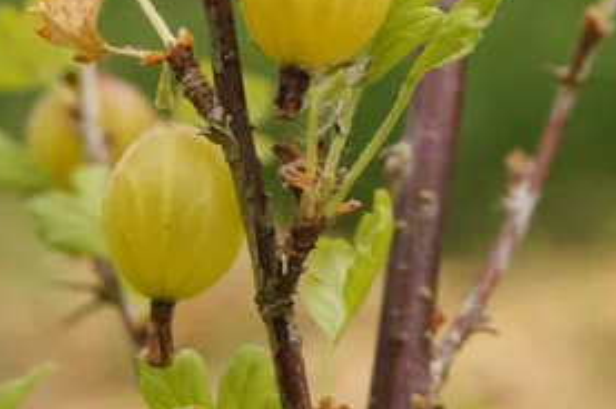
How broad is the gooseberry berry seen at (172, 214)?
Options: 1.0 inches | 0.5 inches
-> 0.5 inches
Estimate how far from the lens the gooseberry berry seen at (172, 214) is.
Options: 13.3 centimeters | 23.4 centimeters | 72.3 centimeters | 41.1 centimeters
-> 23.4 centimeters
